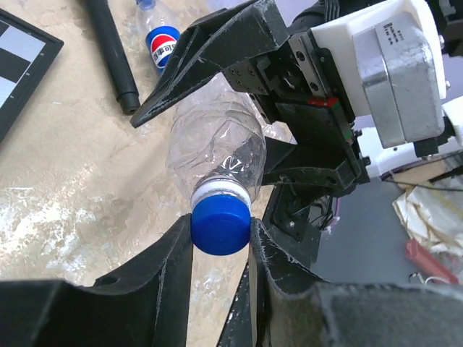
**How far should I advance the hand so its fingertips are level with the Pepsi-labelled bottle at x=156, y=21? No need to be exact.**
0.40 metres along the approach axis.

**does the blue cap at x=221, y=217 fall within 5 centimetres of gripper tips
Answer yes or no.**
yes

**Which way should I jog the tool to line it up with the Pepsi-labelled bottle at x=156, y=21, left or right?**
My answer: left.

